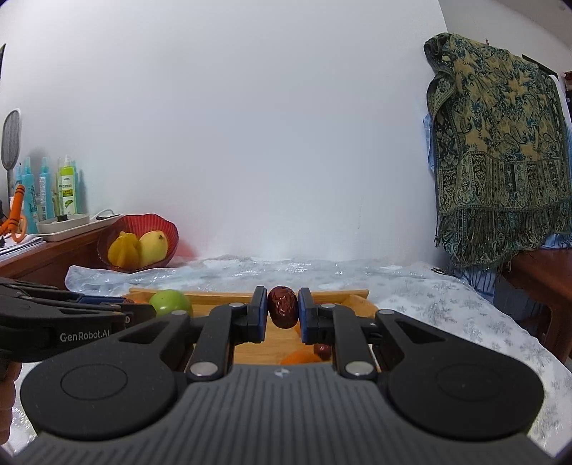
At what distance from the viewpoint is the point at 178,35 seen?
62.2 centimetres

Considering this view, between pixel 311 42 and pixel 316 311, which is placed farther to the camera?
pixel 311 42

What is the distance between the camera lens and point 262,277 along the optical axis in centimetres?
53.1

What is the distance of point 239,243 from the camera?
733mm

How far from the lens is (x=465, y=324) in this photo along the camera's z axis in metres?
0.298

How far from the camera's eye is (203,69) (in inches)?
25.33

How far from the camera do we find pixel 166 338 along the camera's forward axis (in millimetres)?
69

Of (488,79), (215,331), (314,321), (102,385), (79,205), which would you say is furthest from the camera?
(79,205)

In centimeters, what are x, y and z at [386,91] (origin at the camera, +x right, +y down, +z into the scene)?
(28.2, -37.6, 62.2)

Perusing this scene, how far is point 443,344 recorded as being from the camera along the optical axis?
60 mm

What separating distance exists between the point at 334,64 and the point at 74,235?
81.2 centimetres

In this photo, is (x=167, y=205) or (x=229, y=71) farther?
(x=167, y=205)

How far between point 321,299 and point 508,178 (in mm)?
630

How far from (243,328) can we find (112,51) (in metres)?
1.040

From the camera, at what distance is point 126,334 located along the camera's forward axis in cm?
7.0

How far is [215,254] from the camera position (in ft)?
2.441

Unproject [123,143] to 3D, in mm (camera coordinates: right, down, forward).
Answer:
(-504, -265, 699)

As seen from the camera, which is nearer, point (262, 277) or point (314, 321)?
point (314, 321)

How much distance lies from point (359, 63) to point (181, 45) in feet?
1.752

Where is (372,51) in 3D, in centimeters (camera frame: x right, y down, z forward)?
(25.2, -49.8, 60.1)

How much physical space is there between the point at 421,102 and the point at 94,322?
0.814 m

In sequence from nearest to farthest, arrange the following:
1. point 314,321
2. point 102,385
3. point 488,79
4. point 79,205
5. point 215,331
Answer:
point 102,385 < point 215,331 < point 314,321 < point 488,79 < point 79,205

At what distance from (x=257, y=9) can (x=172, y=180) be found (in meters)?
0.582
